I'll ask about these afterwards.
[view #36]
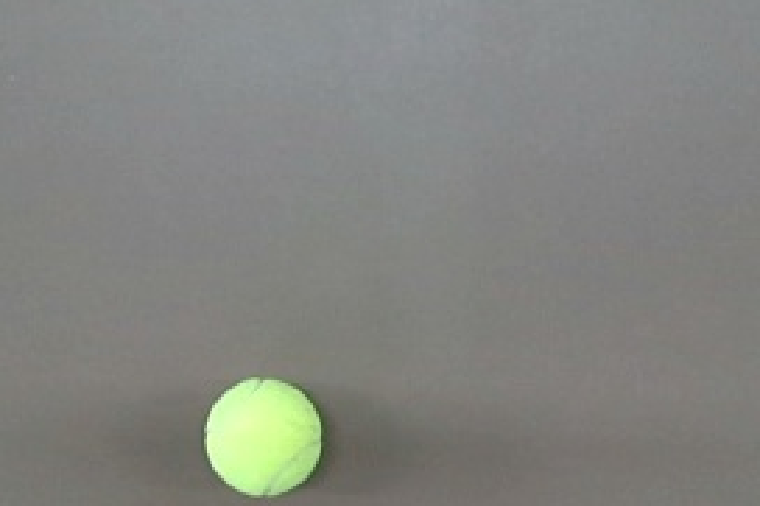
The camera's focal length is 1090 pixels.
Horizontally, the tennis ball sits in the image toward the left.
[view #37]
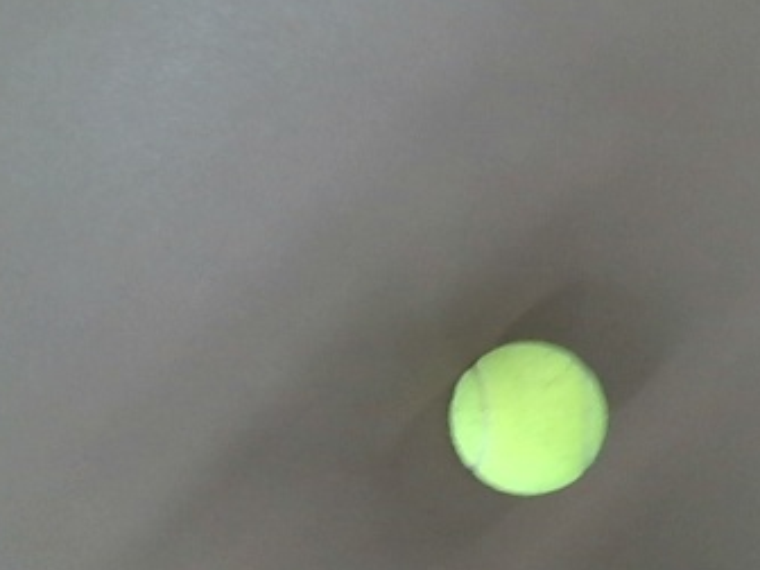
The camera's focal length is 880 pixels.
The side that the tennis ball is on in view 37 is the right.
